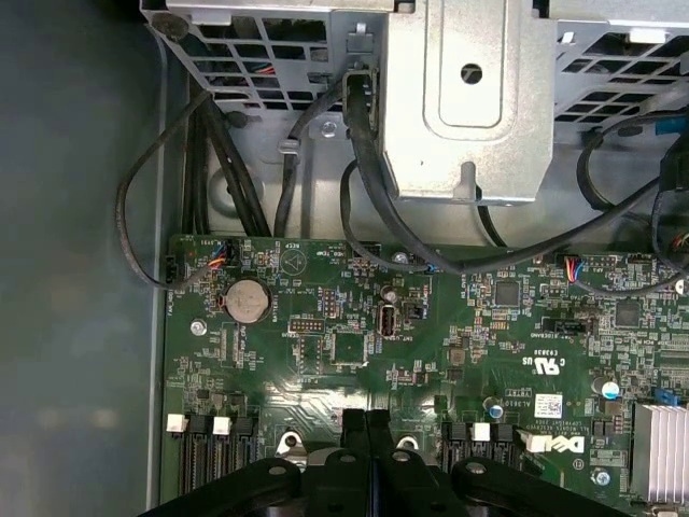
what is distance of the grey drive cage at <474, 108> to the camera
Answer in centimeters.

About 12.0 centimeters.

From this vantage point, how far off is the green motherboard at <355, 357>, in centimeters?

About 20.3 centimeters.

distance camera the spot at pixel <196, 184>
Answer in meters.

About 0.216 meters.

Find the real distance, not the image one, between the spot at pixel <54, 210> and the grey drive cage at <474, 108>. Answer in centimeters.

About 12.7 centimeters.

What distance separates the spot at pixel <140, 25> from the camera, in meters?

About 0.173 meters.

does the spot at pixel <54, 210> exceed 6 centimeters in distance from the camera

Yes.

